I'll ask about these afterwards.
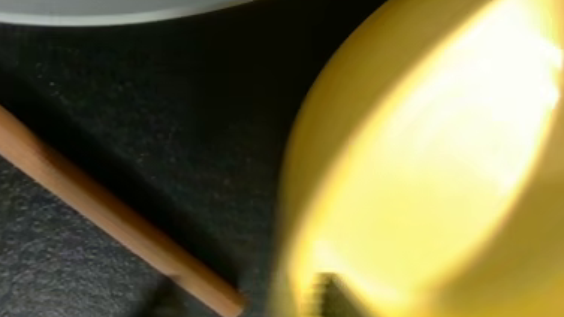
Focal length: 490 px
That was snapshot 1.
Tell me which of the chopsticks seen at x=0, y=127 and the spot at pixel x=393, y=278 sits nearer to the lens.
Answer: It's the chopsticks seen at x=0, y=127.
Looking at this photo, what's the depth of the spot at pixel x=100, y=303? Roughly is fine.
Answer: Roughly 5 inches.
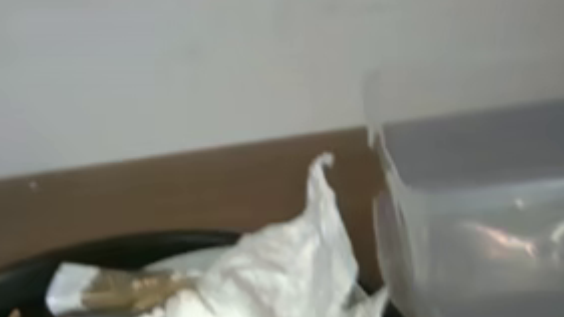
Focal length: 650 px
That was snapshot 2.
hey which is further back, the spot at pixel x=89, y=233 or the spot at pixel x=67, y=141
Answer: The spot at pixel x=67, y=141 is further.
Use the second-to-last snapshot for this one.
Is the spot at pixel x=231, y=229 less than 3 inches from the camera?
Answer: No.
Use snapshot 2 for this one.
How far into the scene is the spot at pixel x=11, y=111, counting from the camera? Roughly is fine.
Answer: That's 24 inches.
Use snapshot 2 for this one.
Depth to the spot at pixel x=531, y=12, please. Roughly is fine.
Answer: Around 23 inches.
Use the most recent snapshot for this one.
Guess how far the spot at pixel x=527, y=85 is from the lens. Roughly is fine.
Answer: 24 inches from the camera.
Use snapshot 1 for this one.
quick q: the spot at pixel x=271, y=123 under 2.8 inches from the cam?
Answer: No.
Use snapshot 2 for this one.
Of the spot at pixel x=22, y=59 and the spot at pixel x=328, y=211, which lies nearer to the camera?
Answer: Should be the spot at pixel x=328, y=211.
